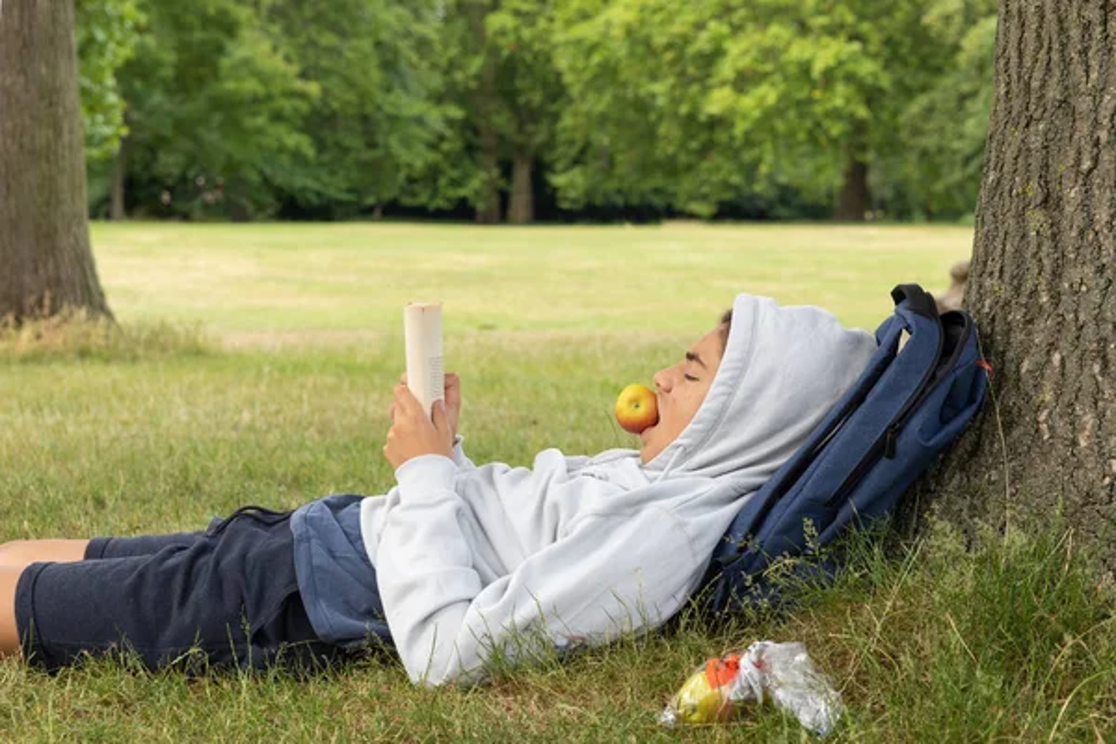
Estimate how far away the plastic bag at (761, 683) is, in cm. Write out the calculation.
Edges: (670, 698), (843, 710)
Actual size ≈ 34.8 cm
Size in the image = sqrt((843 - 670)^2 + (710 - 698)^2) = 173 px
Focal length ≈ 1320 px
Distance from the camera = focal length * actual size / size in the image = 1320 * 34.8 / 173 = 265.5 cm
